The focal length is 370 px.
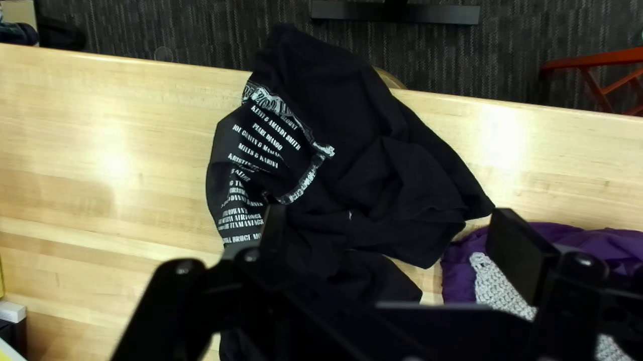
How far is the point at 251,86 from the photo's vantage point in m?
0.41

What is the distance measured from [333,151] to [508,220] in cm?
29.5

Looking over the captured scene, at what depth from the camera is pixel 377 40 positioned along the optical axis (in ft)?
4.60

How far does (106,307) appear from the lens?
0.59 m

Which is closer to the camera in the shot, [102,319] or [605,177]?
[605,177]

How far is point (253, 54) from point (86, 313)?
1148 mm

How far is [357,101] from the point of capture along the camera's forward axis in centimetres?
42.8

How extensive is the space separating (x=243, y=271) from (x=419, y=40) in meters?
1.45

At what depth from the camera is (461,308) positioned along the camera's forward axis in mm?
96

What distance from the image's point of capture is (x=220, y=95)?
497mm

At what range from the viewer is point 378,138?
0.43 meters

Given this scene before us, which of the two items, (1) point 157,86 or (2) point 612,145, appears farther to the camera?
(1) point 157,86

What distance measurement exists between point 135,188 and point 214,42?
3.681ft

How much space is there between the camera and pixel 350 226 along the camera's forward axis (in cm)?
45.1

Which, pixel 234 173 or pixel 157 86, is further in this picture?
pixel 157 86

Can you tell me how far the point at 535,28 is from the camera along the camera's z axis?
4.435 feet

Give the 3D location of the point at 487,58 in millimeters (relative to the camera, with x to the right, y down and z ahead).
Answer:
(618, -459, 1381)

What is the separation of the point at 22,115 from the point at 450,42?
4.319ft

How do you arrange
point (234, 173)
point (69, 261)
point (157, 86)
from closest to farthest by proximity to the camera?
point (234, 173)
point (157, 86)
point (69, 261)

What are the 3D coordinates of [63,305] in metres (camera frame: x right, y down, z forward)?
(-0.421, 0.204, 0.600)

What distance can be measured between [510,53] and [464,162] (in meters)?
1.15

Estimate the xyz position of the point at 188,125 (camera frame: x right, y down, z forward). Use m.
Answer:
(-0.185, -0.078, 0.513)

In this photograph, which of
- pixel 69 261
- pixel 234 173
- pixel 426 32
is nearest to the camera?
pixel 234 173
